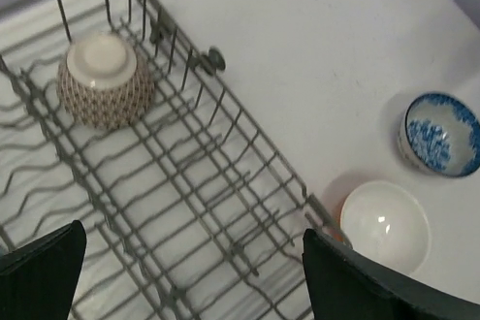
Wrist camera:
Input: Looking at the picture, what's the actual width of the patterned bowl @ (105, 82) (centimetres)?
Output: 10.1
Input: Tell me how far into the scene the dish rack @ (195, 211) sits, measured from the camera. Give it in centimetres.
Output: 44.8
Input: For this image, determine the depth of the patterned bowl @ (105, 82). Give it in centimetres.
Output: 40.8
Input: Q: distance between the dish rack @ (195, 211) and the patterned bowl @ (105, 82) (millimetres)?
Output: 175
